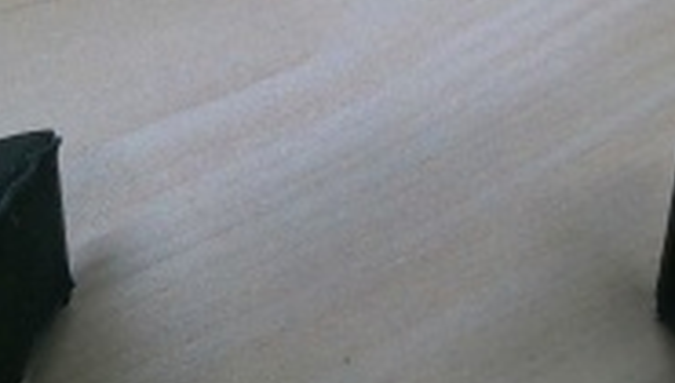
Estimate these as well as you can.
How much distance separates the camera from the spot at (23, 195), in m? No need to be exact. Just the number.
0.08
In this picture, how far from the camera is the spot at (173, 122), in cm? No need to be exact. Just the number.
11
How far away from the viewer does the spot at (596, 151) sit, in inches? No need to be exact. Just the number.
5
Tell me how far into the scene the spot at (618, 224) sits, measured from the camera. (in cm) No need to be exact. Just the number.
11
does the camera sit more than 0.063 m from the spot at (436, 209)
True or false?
True.
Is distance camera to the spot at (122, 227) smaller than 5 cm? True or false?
False.
